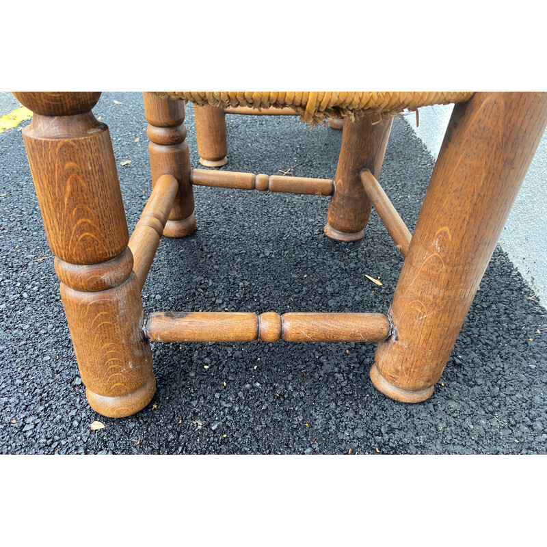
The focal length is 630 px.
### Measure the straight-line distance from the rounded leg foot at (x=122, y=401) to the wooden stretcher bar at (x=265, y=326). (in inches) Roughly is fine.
8 inches

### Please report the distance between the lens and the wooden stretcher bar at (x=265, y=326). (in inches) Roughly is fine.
30 inches

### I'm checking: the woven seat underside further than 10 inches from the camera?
yes

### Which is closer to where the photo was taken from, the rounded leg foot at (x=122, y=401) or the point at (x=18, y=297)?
the rounded leg foot at (x=122, y=401)

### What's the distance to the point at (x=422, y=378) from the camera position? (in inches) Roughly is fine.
32 inches

